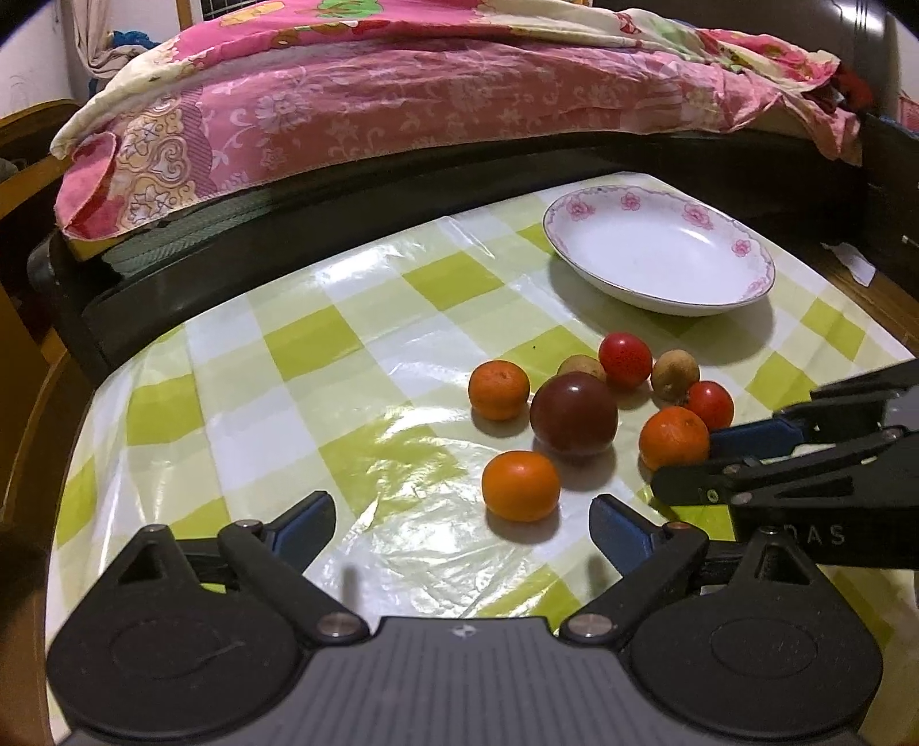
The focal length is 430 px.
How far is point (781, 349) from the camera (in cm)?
23.8
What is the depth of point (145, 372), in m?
0.250
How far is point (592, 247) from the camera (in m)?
0.313
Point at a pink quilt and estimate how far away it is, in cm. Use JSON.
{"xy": [402, 98], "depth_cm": 29.0}
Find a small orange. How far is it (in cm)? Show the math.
Location: (520, 485)
Edge pixels: (481, 487), (561, 487)
Size in the image = 561 - 481 = 80 px
True size ≈ 3.4 cm
Distance from the camera = focal length × true size / size in the image = 430 × 3.4 / 80 = 18.3 cm
